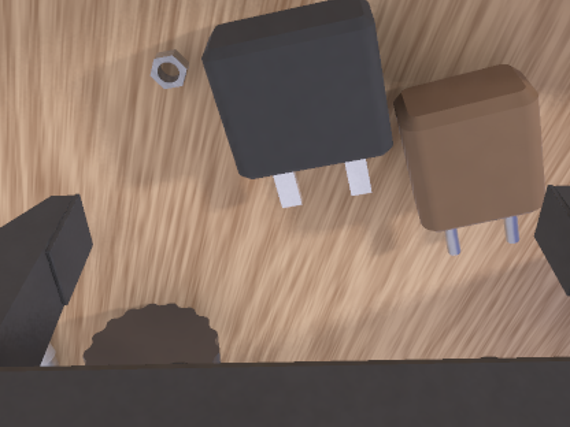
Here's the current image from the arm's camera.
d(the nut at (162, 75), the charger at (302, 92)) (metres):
0.05
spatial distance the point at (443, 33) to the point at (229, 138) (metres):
0.07
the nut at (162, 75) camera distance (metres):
0.17
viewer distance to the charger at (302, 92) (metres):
0.15
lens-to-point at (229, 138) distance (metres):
0.16
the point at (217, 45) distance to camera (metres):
0.15
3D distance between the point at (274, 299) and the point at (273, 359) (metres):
0.03
